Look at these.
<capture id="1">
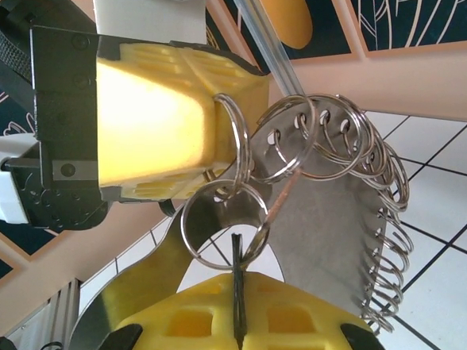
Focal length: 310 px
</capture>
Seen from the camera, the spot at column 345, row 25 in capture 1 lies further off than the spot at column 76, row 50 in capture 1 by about 44 centimetres.
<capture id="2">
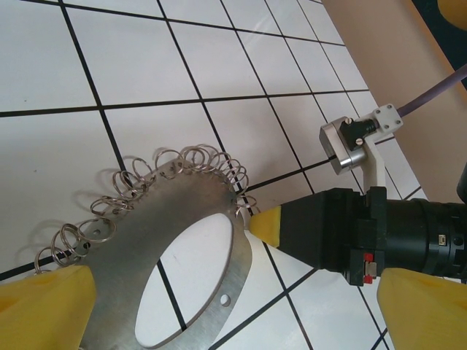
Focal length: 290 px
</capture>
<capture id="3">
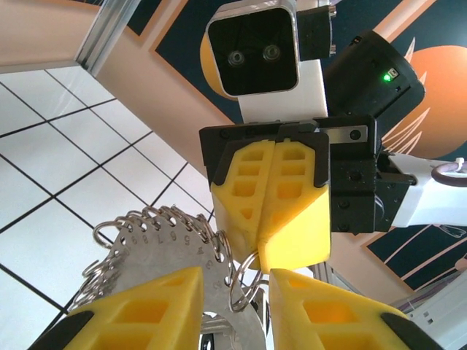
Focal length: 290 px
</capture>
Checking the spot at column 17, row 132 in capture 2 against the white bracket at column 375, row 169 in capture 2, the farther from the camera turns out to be the white bracket at column 375, row 169 in capture 2.
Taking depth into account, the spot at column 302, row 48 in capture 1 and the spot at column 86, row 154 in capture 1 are 68 centimetres apart.
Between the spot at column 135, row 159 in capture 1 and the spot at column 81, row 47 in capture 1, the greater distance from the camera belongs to the spot at column 81, row 47 in capture 1.
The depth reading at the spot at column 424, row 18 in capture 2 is 53 centimetres.
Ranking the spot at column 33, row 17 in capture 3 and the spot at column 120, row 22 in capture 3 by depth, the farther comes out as the spot at column 120, row 22 in capture 3.
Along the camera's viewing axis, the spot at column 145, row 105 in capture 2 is 25 centimetres out.
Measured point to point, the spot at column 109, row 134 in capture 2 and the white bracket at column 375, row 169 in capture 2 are 21 centimetres apart.
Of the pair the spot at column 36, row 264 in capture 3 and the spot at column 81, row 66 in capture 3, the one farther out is the spot at column 81, row 66 in capture 3.
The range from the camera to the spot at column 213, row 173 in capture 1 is 8 centimetres.
